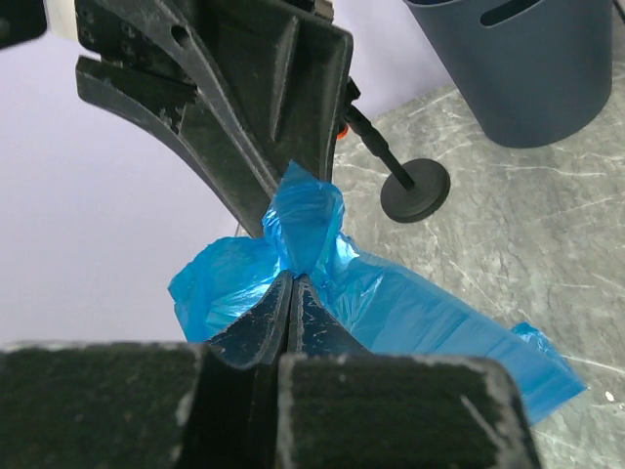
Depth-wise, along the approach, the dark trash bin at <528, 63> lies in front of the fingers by 12.2 in.
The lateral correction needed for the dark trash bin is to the right.
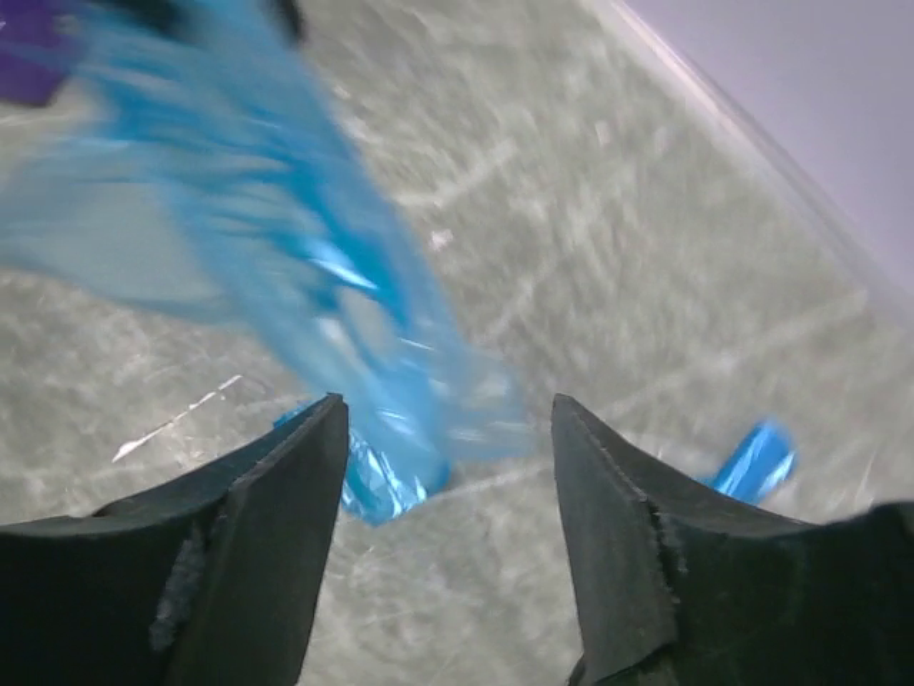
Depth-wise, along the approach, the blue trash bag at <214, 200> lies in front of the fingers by 3.1 in.
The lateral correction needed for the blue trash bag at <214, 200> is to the left.
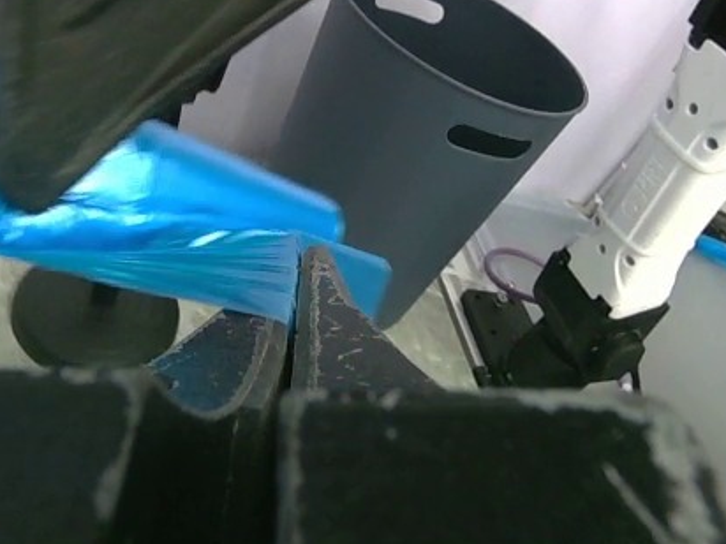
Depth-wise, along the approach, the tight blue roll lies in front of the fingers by 0.4 in.
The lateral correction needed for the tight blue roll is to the left.
